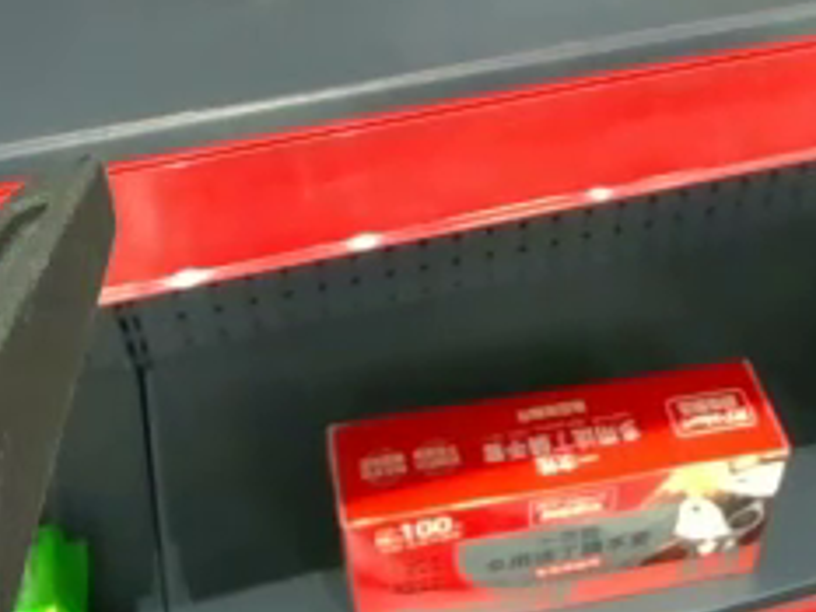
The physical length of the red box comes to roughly 236 millimetres.
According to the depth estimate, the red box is 596 millimetres from the camera.
